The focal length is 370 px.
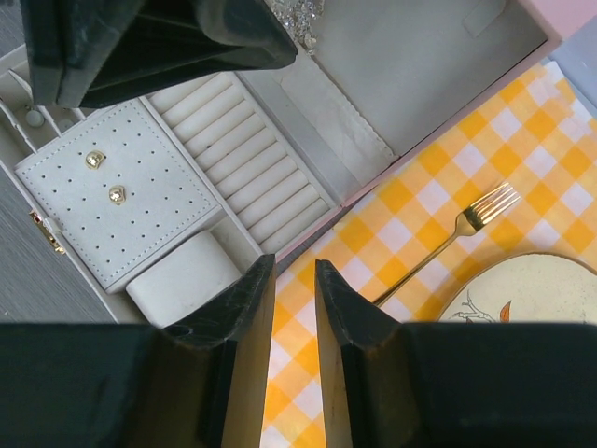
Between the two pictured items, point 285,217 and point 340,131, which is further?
point 285,217

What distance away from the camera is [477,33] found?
13.2cm

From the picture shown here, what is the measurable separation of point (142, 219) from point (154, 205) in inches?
0.50

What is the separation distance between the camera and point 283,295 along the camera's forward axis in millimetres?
323

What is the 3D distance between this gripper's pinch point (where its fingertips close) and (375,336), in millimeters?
79

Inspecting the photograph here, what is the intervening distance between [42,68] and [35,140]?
26.0cm

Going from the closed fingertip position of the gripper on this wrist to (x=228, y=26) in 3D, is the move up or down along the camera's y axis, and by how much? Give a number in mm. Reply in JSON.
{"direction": "up", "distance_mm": 65}

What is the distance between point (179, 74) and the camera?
122 mm

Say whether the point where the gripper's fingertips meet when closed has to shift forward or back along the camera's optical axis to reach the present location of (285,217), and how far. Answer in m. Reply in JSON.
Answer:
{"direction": "forward", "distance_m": 0.120}

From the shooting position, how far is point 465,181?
34.5 cm

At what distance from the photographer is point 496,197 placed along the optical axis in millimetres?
345

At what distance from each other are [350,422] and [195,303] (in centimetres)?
20.3

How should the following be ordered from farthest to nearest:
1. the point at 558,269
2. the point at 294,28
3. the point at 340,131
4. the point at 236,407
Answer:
the point at 558,269 > the point at 340,131 > the point at 294,28 > the point at 236,407

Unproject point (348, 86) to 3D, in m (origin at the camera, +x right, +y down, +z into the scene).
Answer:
(0.028, -0.078, 0.207)

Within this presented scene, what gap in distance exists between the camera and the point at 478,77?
142mm

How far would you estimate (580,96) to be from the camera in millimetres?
382

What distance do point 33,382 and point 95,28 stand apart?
0.185 feet

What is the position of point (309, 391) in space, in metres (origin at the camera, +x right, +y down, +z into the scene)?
(0.008, 0.147, 0.319)

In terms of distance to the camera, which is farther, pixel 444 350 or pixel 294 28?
pixel 294 28

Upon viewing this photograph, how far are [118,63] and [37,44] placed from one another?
3.1 cm

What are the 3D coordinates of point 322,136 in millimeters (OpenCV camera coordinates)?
(16, -61, 257)

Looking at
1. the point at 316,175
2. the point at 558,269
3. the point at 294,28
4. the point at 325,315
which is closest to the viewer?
the point at 325,315

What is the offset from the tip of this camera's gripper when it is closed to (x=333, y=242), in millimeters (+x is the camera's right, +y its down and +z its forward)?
(33, -1, 182)

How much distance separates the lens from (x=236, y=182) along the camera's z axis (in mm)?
269

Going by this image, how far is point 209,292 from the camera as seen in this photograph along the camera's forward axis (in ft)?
0.829

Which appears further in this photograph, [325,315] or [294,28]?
[294,28]
